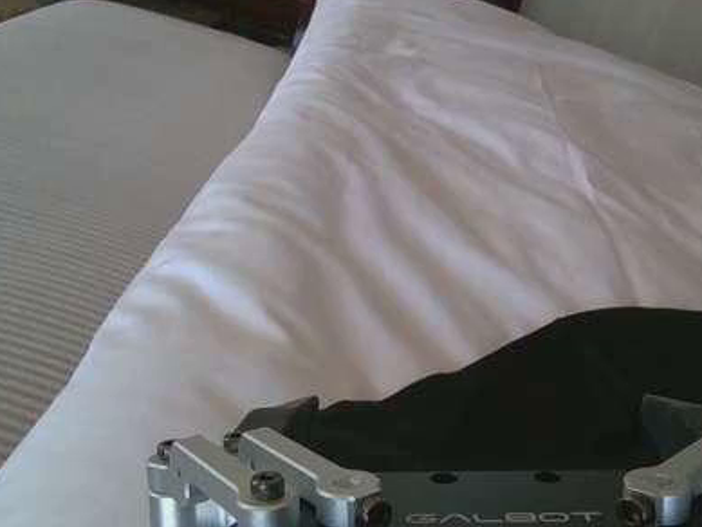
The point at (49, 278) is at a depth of 638 mm.
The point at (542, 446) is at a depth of 314 mm.
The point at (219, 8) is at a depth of 3025 mm.
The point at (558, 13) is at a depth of 3233 mm.
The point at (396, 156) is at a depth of 595 mm.
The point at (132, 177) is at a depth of 823 mm.
